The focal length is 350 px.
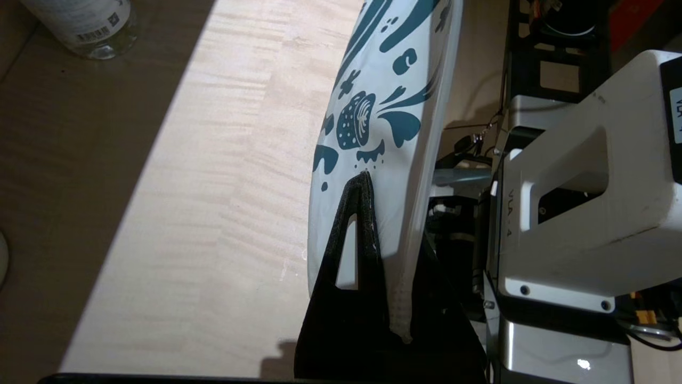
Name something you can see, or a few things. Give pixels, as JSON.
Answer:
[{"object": "bag", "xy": [384, 107]}]

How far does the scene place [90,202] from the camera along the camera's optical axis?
10.88 inches

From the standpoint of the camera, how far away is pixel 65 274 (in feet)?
0.847

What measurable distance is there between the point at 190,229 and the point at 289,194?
0.083 metres

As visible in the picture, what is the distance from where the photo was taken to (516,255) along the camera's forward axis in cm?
40.5

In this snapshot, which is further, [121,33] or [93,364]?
[121,33]

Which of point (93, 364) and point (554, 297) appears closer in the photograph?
point (93, 364)

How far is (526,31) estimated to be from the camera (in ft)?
1.775

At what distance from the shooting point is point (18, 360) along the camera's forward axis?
239 mm

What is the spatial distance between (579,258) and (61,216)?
0.432 metres

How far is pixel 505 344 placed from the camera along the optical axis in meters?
0.392

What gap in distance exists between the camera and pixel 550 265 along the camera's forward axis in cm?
33.9

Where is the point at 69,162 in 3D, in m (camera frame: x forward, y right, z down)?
(0.286, -0.226, -0.029)

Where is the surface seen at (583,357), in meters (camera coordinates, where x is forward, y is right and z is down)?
(0.384, 0.270, 0.178)

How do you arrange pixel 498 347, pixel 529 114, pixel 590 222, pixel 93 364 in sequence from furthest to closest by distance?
pixel 529 114
pixel 498 347
pixel 590 222
pixel 93 364

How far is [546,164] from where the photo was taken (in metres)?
0.375

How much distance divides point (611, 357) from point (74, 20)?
614mm

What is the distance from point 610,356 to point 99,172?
54.7 centimetres
